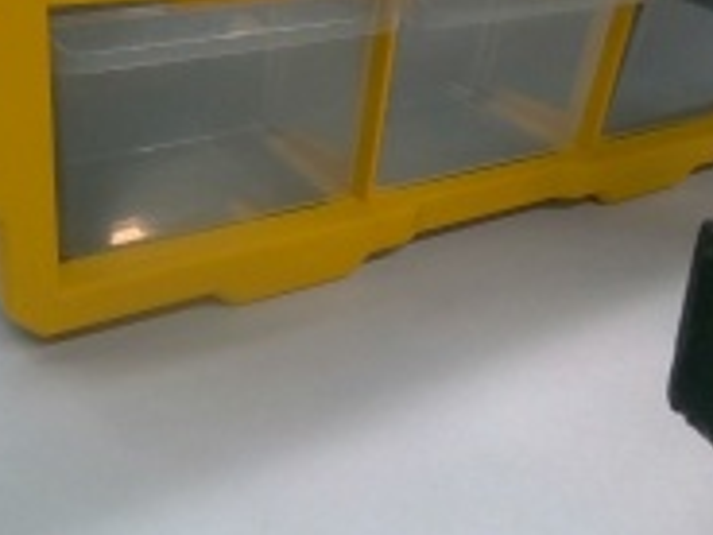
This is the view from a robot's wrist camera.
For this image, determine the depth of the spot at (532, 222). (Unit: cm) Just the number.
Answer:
37.3
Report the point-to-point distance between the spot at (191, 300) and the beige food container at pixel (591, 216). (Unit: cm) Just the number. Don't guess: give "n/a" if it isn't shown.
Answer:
n/a
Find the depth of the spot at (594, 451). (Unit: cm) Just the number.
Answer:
25.7
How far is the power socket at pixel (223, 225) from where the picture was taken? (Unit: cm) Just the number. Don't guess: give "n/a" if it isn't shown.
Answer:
n/a
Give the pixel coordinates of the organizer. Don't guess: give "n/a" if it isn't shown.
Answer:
(218, 265)
